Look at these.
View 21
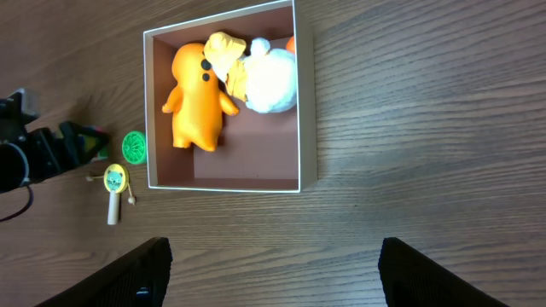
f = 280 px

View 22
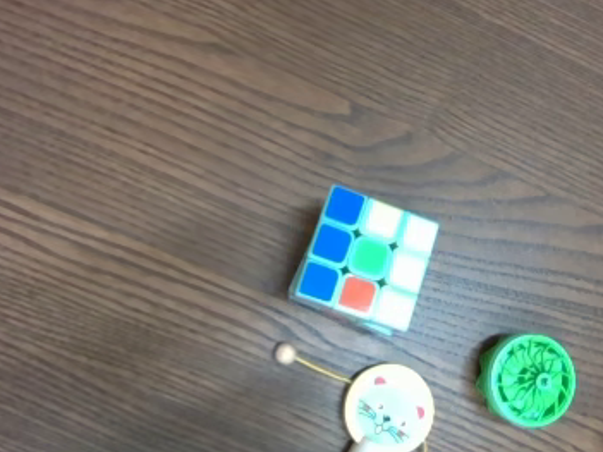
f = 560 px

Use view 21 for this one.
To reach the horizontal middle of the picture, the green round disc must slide right.
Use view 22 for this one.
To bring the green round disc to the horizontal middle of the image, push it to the left.
